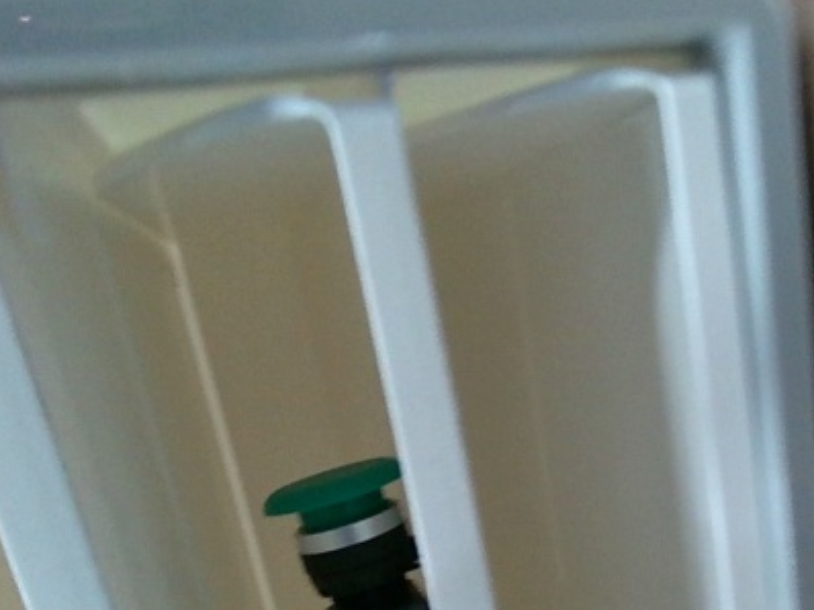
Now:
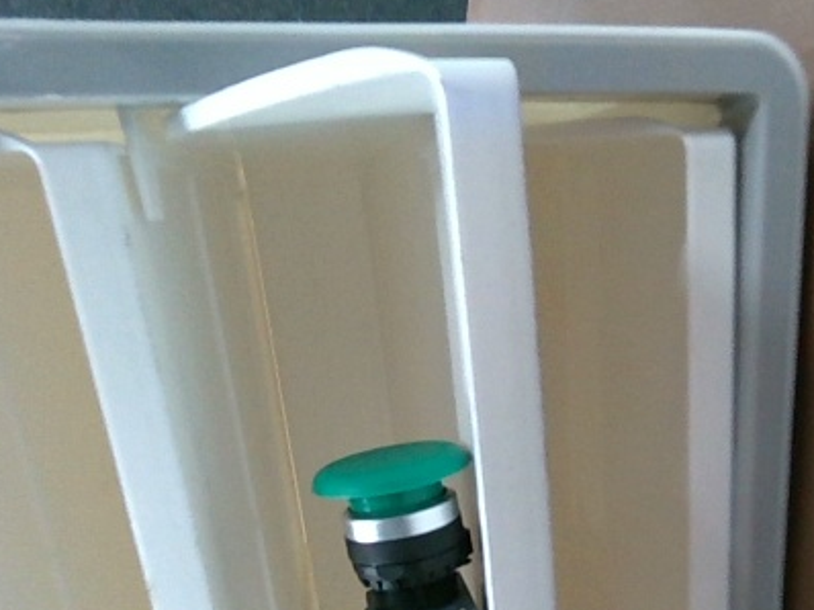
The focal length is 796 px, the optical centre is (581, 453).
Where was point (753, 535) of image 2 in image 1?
[787, 534]
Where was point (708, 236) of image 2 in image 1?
[695, 195]
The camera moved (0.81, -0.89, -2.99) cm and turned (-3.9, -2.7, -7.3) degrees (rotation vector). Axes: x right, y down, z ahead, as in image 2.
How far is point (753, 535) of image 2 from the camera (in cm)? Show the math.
Same point in image 1: (787, 534)
Lens distortion: small
Corrected for the turn = (787, 534) rotated by (3.9, 2.7, 7.3) degrees = (817, 508)
Disparity in x = 817 - 753 = 64 px
Pixels from centre = 817 - 581 = 236 px
Depth = (focal length × move right - pixels from centre × move ahead) / disparity = (796 × 0.81 - 236 × (-2.99)) / 64 = (644.76 - (-705.64)) / 64 = 1350.4 / 64 = 21.1 cm
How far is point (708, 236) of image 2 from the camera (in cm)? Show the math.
Same point in image 1: (695, 195)
Lens distortion: small
Corrected for the turn = (695, 195) rotated by (3.9, 2.7, 7.3) degrees = (773, 151)
Disparity in y = 151 - 236 = -85 px
Pixels from centre = 151 - 453 = -302 px
Depth = (focal length × move down - pixels from centre × move ahead) / disparity = (796 × (-0.89) - (-302) × (-2.99)) / (-85) = (-708.44 - 902.98) / (-85) = -1611.42 / (-85) = 19.0 cm
